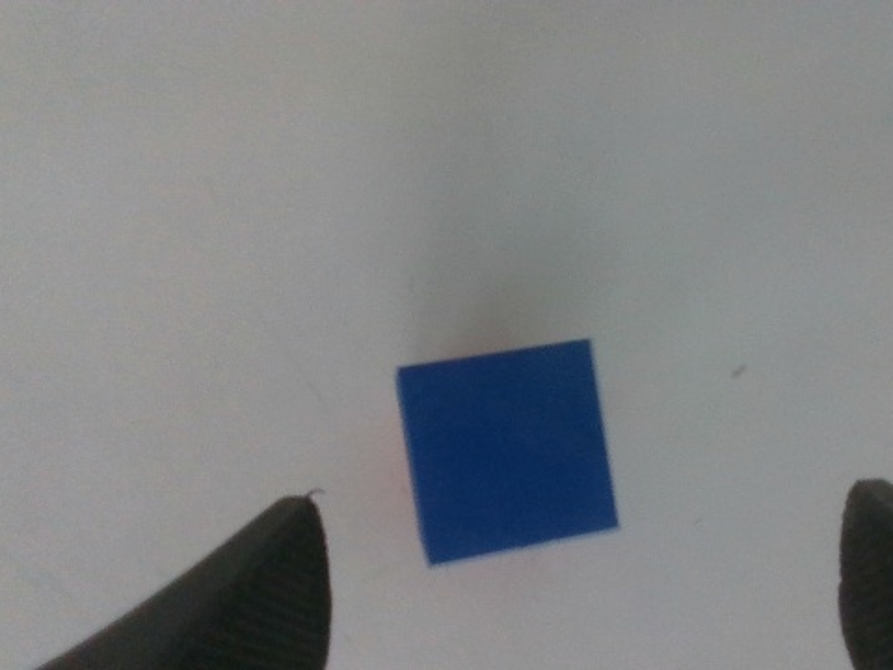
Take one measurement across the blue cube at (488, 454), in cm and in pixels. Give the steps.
Physical span ~ 5.0 cm
Edges: (409, 467), (604, 436)
Apparent span = sqrt((604 - 409)**2 + (467 - 436)**2) = 197 px
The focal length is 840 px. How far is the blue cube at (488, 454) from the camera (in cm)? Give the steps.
Depth = focal length * physical span / apparent span = 840 * 5.0 / 197 = 21.3 cm
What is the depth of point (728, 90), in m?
0.375
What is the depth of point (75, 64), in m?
0.325
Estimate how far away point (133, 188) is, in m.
0.326
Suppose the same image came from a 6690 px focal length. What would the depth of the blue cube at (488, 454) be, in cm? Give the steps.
Depth = focal length * physical span / apparent span = 6690 * 5.0 / 197 = 169.8 cm
